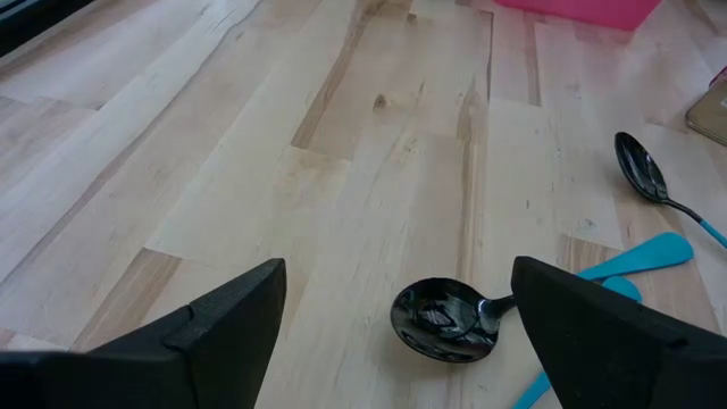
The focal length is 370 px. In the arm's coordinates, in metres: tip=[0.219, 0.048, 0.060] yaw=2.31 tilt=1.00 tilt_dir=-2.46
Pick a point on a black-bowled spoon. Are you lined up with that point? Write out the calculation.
Black-bowled spoon: at (637, 164)
Where the gripper would land if lowered straight down: (374, 349)
Error right in the picture ≈ 0.178 m
Error up in the picture ≈ 0.122 m
Picture right, in the arm's axes = (cos(yaw), sin(yaw)) = (cos(2.31), sin(2.31)) = (-0.674, 0.739)
Picture up, in the arm's axes = (-sin(yaw), cos(yaw)) = (-0.739, -0.674)
Move = error right × picture right + error up × picture up = 0.178 × (-0.674, 0.739) + 0.122 × (-0.739, -0.674) = (-0.210, 0.049) m
Target = tip + move = (0.219, 0.048) + (-0.210, 0.049) = (0.009, 0.097) m
Distance to move = √((-0.210)² + 0.049²) = 0.216 m
Lined up (within 0.02 m)? 0.216 ≥ 0.02, so no
